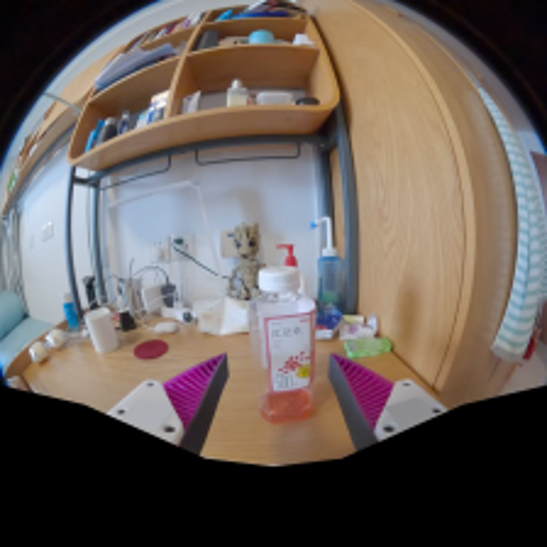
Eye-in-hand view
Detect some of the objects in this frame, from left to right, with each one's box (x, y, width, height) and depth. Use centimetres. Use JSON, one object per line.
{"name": "white cup", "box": [85, 308, 35, 46], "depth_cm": 33.2}
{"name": "dark red round coaster", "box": [134, 339, 34, 20], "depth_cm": 39.6}
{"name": "Groot figurine", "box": [227, 222, 34, 78], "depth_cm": 56.3}
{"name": "clear plastic bottle", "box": [249, 266, 66, 156], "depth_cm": 18.9}
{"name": "blue bottle", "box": [310, 217, 34, 113], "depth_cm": 59.2}
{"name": "green plastic packet", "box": [344, 337, 49, 20], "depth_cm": 36.1}

